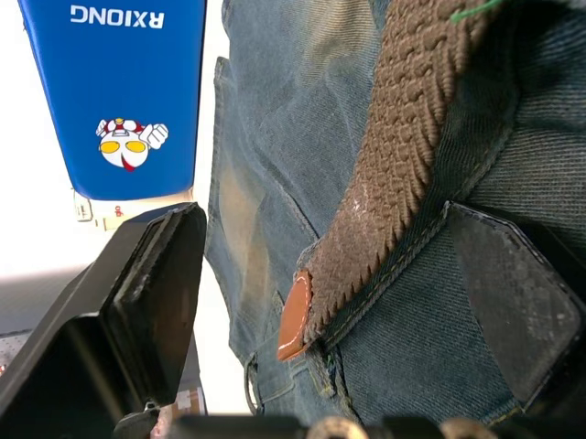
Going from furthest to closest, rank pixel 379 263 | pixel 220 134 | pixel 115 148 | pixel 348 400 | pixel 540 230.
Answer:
pixel 115 148 → pixel 220 134 → pixel 348 400 → pixel 379 263 → pixel 540 230

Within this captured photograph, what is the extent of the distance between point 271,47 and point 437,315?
7.23 inches

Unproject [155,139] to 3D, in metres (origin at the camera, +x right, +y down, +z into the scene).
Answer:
(-0.214, -0.121, 0.563)

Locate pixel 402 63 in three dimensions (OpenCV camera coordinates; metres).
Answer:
(0.025, -0.035, 0.081)

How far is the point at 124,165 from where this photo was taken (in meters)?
0.581

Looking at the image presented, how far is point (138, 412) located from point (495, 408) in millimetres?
86

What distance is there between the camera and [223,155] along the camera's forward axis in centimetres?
39.0

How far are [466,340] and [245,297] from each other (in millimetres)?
260

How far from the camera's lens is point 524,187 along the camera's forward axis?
85 millimetres

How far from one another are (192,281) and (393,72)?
0.068 metres

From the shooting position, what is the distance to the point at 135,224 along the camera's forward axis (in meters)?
0.076

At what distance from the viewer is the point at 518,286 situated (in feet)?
0.226

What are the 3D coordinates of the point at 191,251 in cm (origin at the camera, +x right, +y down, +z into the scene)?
(-2.3, 0.8, 8.4)

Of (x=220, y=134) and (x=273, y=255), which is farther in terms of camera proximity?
(x=220, y=134)

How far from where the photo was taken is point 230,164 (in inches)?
14.45

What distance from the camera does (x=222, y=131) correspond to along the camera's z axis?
38.8 centimetres

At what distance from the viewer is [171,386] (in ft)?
0.225

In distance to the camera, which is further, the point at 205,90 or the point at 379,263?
the point at 205,90

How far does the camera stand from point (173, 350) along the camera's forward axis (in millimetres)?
70

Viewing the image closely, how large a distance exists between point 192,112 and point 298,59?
16.07 inches

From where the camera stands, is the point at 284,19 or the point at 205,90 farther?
the point at 205,90

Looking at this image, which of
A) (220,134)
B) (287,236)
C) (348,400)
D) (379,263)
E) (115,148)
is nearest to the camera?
(379,263)
